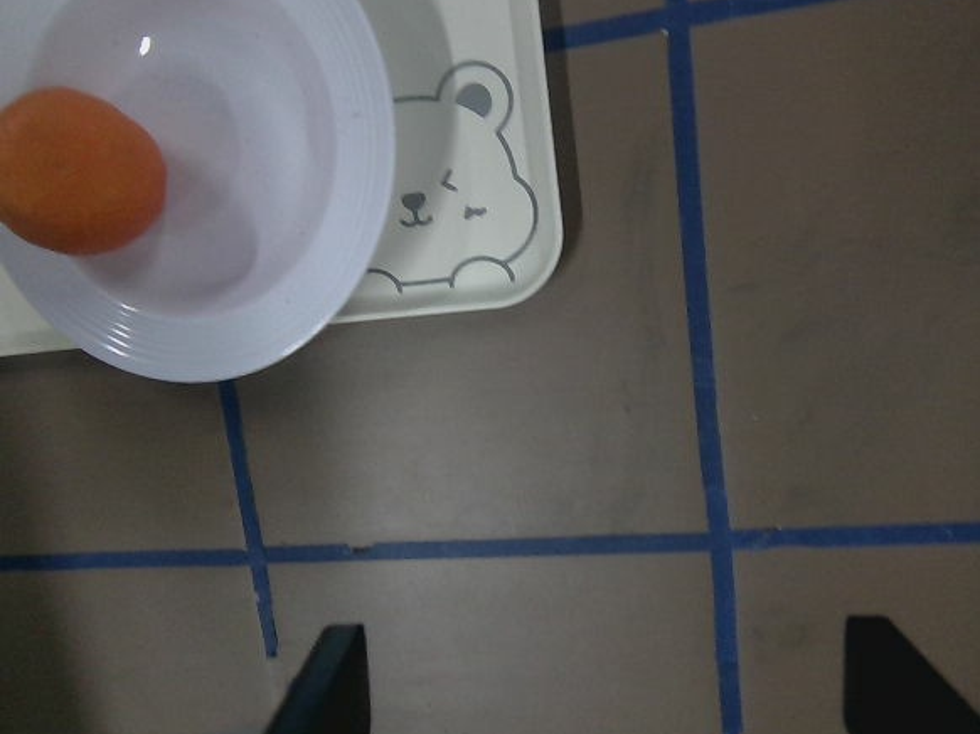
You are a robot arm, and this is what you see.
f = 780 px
(1) How far forward until the jaws are level with the orange, in mm?
Solution: 174
(2) Should the hand be moved left or right to match up with the orange?
Solution: left
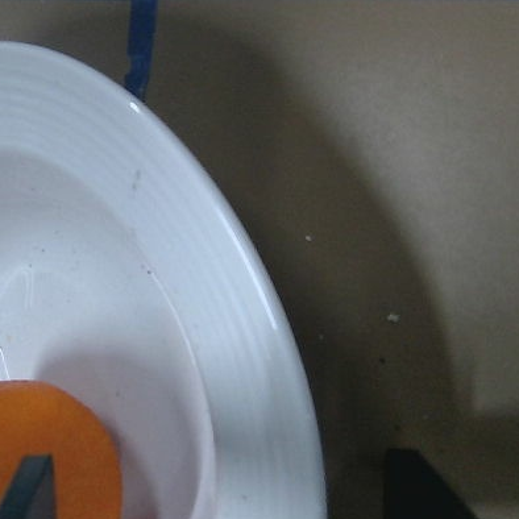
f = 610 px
(3) How far forward until the jaws are level with the white round plate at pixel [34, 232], in mm?
Solution: 56
(4) Should the hand be moved left or right to match up with the white round plate?
Solution: left
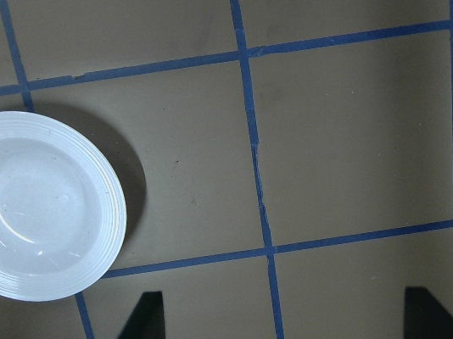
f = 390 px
(5) How far forward until the jaws are level with the white round plate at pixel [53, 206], in mm?
Solution: 299
(6) Should the hand be moved left or right to match up with the white round plate?
Solution: left
